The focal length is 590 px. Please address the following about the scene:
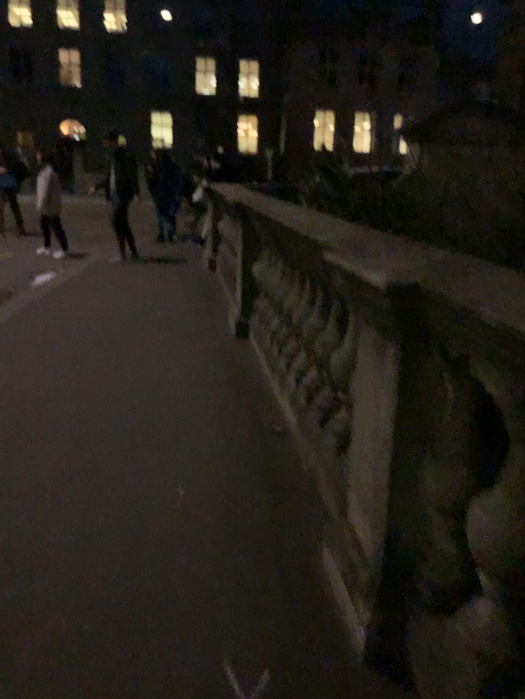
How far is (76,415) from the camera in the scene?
321 centimetres

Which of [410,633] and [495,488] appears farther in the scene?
[410,633]

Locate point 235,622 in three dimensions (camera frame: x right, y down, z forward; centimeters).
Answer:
(-8, 84, 175)

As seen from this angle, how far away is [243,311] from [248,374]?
0.87 meters

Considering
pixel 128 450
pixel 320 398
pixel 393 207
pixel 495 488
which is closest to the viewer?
pixel 495 488

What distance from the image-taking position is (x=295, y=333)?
3191mm

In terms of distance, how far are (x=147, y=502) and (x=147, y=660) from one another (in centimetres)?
82

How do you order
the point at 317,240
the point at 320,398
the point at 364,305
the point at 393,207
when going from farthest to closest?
1. the point at 393,207
2. the point at 320,398
3. the point at 317,240
4. the point at 364,305

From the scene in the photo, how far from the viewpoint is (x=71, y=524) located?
223 centimetres

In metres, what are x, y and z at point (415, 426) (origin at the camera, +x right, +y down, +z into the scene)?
(0.39, 0.21, 1.47)

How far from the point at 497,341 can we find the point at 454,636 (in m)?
0.80

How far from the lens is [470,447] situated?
1.46 meters

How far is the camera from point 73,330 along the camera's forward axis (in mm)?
4832

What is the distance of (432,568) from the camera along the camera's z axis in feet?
4.99

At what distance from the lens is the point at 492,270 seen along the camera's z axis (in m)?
1.36

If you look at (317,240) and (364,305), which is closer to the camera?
(364,305)

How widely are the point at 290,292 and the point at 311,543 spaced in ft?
5.33

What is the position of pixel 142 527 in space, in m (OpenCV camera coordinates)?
(-0.45, 0.70, 2.22)

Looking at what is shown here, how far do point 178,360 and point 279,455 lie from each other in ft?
5.04

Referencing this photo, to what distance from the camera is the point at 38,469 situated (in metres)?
2.64

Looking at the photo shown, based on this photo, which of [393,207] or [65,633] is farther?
[393,207]

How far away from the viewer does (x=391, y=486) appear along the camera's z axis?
4.95ft

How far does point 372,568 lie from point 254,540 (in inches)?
23.5
